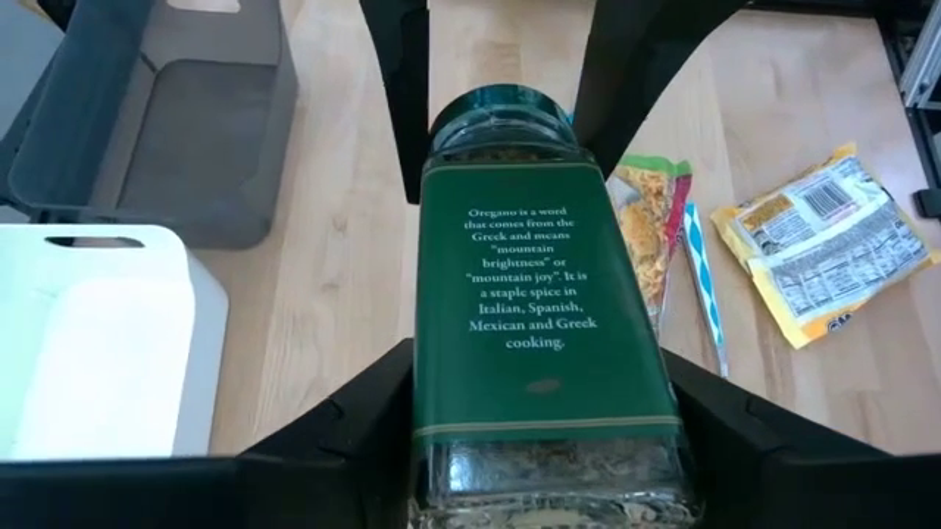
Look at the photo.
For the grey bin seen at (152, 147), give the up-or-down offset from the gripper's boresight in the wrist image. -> up: 1.7 centimeters
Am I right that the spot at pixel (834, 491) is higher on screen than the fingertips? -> no
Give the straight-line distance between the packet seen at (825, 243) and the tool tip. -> around 36.0 centimeters
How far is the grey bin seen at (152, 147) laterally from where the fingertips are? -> left: 27.6 centimeters
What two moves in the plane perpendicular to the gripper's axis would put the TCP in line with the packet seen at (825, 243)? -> right: 25.6 centimeters and down: 4.8 centimeters
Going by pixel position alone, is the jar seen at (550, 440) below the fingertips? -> yes
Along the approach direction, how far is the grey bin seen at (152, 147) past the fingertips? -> around 30.1 centimeters
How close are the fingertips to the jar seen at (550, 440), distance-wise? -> around 4.0 centimeters
